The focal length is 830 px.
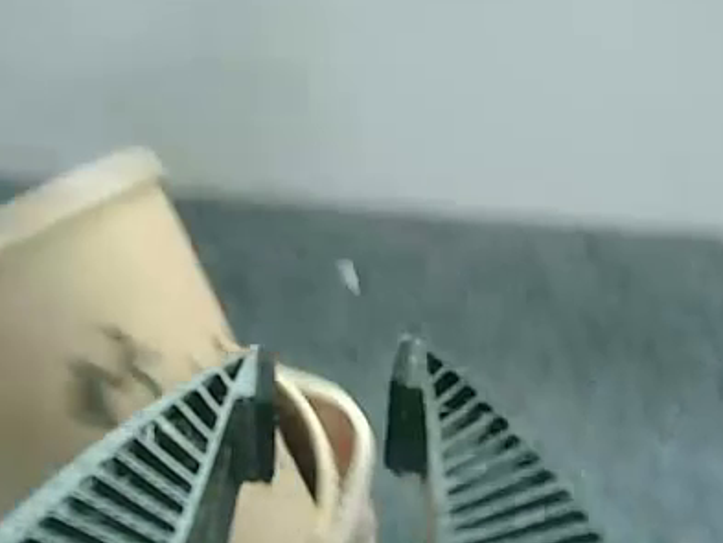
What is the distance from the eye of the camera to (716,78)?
1.384 ft

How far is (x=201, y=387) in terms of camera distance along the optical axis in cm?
11.6

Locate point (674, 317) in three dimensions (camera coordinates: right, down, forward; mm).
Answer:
(159, 23, 434)

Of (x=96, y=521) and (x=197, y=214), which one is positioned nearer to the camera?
(x=96, y=521)

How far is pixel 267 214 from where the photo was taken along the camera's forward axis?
1.693ft

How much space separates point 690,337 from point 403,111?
19.3 centimetres

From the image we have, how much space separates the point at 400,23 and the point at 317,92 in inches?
2.76

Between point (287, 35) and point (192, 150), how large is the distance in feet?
0.386

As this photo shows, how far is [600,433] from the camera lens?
0.396m

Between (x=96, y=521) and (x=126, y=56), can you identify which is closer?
(x=96, y=521)

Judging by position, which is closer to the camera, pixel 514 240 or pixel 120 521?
pixel 120 521

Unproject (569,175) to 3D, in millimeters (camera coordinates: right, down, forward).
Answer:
(122, -56, 488)

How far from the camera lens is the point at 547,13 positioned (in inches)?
16.12

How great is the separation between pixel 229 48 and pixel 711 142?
0.270 m

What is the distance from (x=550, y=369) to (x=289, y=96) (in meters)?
0.211

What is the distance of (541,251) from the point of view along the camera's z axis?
0.473 meters

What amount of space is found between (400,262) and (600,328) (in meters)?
0.115

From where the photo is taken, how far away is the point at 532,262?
18.44 inches

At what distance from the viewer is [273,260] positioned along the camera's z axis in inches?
19.35

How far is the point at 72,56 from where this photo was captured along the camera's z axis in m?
0.482

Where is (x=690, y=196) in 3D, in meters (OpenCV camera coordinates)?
(0.190, -0.044, 0.487)
